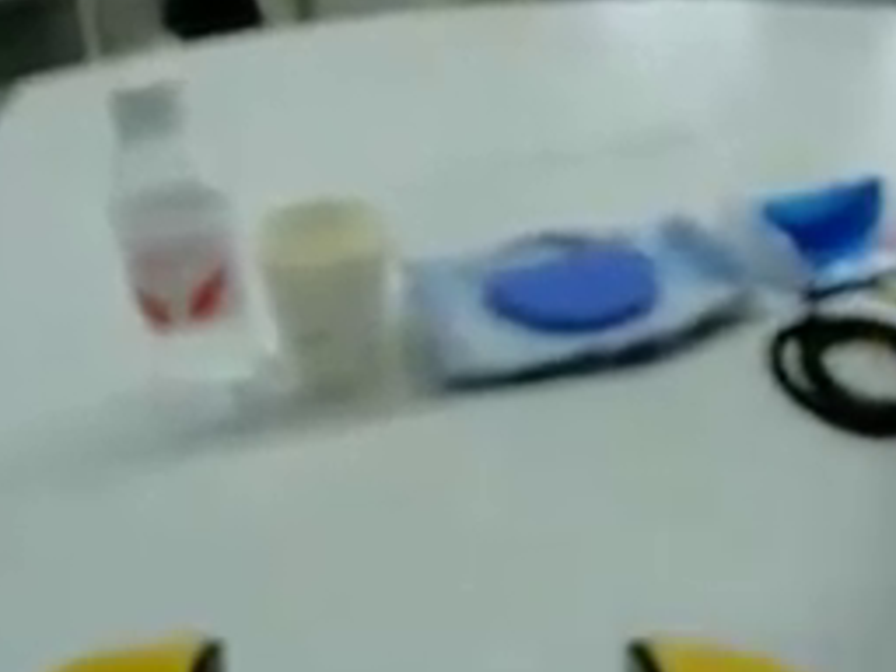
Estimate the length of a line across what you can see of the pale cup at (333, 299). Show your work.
Real size ≈ 6.2 cm
Endpoints: (273, 304), (395, 294)
Apparent size = √((395 − 273)² + (304 − 294)²) = 122 px
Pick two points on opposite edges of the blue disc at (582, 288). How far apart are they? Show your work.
Real size ≈ 10.3 cm
Endpoints: (484, 288), (656, 288)
Apparent size = 656 − 484 = 172 px
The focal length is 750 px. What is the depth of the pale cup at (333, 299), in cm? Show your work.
Distance from the camera = focal length × real size ÷ apparent size = 750 × 6.2 ÷ 122 = 38.1 cm
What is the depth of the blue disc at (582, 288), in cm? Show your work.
Distance from the camera = focal length × real size ÷ apparent size = 750 × 10.3 ÷ 172 = 44.9 cm
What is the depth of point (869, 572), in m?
0.272
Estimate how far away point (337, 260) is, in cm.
34.3
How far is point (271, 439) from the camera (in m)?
0.361
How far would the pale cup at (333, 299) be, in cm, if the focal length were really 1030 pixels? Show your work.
Distance from the camera = focal length × real size ÷ apparent size = 1030 × 6.2 ÷ 122 = 52.3 cm
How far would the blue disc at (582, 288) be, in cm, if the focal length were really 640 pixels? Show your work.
Distance from the camera = focal length × real size ÷ apparent size = 640 × 10.3 ÷ 172 = 38.3 cm
